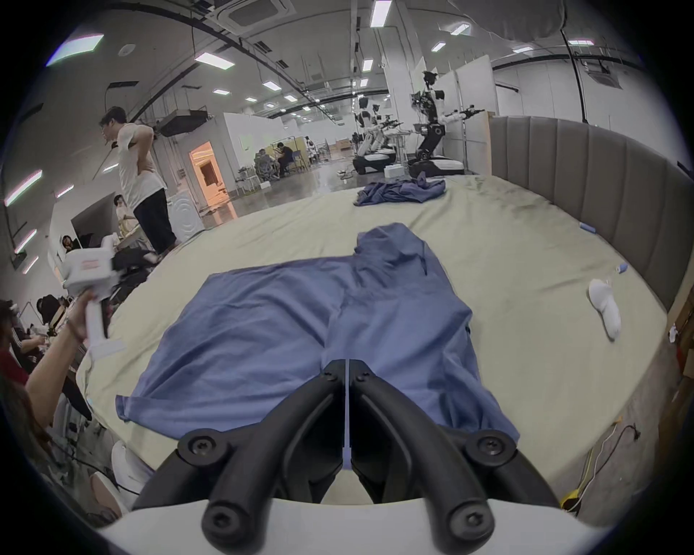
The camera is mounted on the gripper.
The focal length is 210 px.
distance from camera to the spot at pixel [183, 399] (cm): 21
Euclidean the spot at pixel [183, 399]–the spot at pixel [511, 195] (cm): 110
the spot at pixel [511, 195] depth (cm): 59
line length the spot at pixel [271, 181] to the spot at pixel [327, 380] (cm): 692
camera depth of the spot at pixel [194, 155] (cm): 507
